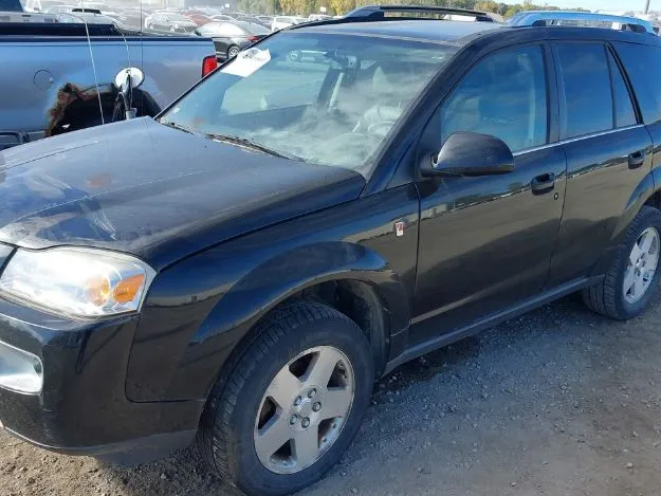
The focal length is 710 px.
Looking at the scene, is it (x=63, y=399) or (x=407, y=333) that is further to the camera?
(x=407, y=333)

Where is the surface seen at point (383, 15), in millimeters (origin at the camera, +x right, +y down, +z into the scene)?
(324, -1430, 4348)

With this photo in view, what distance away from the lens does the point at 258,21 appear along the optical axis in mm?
39513

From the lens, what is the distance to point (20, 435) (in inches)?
91.4

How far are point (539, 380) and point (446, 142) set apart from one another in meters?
1.66

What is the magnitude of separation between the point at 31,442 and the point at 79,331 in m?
0.47

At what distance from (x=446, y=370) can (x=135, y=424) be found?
2.02m

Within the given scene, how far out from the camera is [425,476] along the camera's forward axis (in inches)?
119

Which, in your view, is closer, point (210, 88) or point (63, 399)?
point (63, 399)

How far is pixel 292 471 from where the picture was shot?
9.19 ft

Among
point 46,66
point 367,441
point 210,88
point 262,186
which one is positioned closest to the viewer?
point 262,186

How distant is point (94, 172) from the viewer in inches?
113

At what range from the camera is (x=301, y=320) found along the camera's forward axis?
2.62 m

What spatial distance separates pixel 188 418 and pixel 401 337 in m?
1.08

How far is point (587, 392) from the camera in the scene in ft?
12.5

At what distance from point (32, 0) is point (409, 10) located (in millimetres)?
31296

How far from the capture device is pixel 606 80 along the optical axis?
4095mm

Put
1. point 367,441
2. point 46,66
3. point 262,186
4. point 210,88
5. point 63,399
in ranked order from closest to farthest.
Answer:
1. point 63,399
2. point 262,186
3. point 367,441
4. point 210,88
5. point 46,66

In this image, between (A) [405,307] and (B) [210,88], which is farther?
(B) [210,88]

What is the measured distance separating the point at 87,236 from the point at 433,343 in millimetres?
1696

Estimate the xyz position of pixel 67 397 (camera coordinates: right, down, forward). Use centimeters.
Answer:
(-82, 46, 220)

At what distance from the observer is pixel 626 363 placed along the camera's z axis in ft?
13.7

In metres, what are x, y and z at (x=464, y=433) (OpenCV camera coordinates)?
(0.63, 0.87, 3.36)
